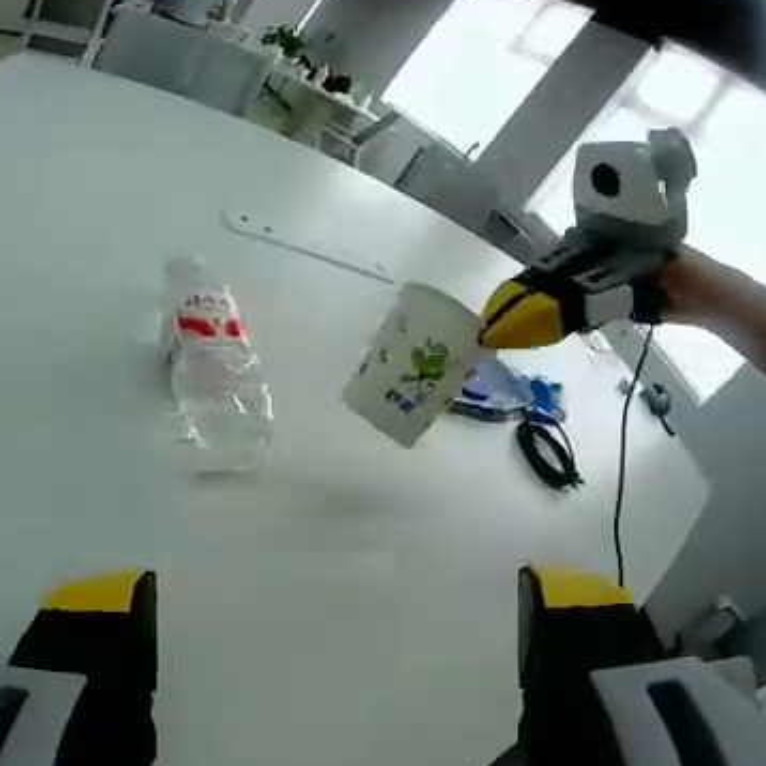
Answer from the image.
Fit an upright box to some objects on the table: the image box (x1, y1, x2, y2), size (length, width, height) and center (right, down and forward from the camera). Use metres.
clear plastic bottle: [163, 257, 274, 473]; [0.165, 0.044, 0.054]; [-0.124, -0.021, 0.279] m

